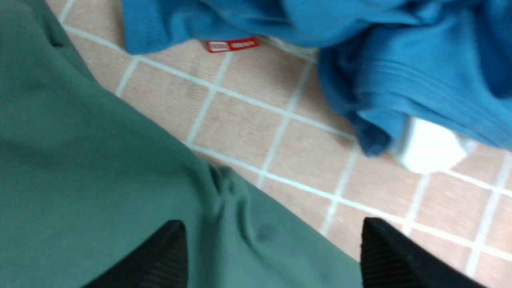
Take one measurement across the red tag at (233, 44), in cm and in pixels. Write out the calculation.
True size ≈ 2.9 cm
Edges: (206, 47), (258, 43)
Apparent size = √((258 − 206)² + (47 − 43)²) = 52 px
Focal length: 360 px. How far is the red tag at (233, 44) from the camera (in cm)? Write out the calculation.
Depth = focal length × true size / apparent size = 360 × 2.9 / 52 = 20.1 cm
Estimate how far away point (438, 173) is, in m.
0.217
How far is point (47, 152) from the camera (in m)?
0.191
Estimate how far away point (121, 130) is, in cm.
19.4
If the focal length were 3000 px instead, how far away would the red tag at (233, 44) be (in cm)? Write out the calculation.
Depth = focal length × true size / apparent size = 3000 × 2.9 / 52 = 167.3 cm
